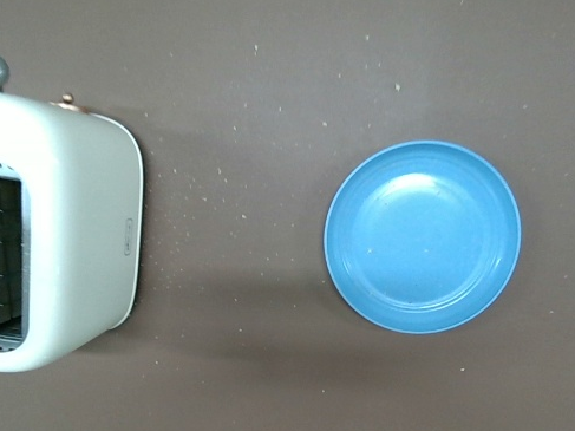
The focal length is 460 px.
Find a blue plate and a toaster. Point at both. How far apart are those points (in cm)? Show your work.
Blue plate: pixel (423, 226), depth: about 48.1 cm
Toaster: pixel (51, 175), depth: about 34.1 cm
Offset in the image plane: about 31.7 cm
Depth offset = 48.1 - 34.1 = 14.0 cm
Distance = sqrt(offset in the image plane^2 + depth offset^2) = sqrt(31.7^2 + 14.0^2) = 34.7 cm
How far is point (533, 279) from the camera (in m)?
0.49
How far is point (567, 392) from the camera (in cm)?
51.6
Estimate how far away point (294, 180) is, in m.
0.49
